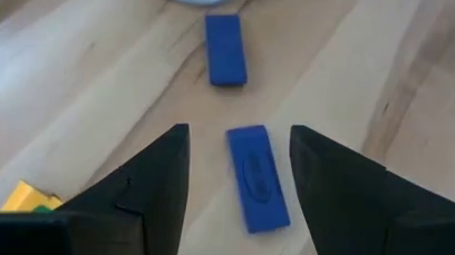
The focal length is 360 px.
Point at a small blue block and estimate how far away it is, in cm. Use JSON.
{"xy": [250, 145], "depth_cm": 17.1}
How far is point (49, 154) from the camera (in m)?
0.176
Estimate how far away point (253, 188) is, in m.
0.160
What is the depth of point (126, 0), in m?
0.234
